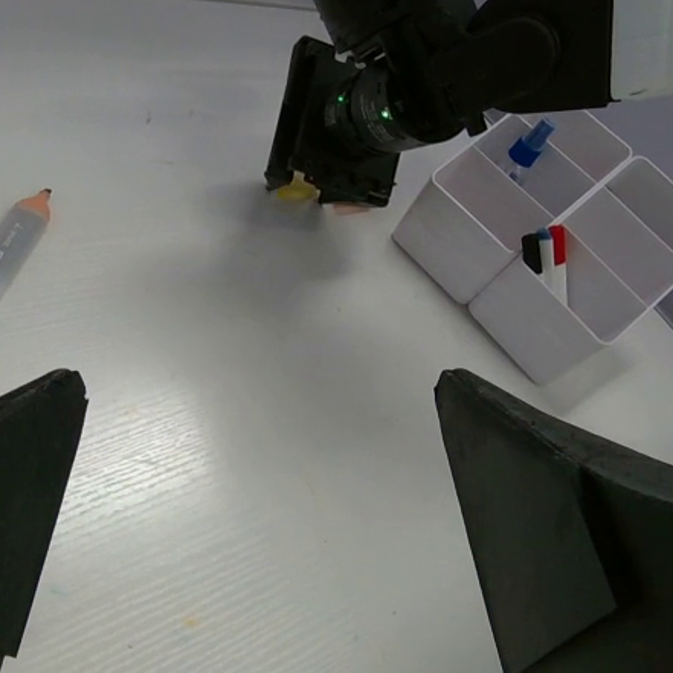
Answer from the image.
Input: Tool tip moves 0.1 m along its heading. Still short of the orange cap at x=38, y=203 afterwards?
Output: Yep.
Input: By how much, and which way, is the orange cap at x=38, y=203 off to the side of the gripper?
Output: Left by 15.2 cm.
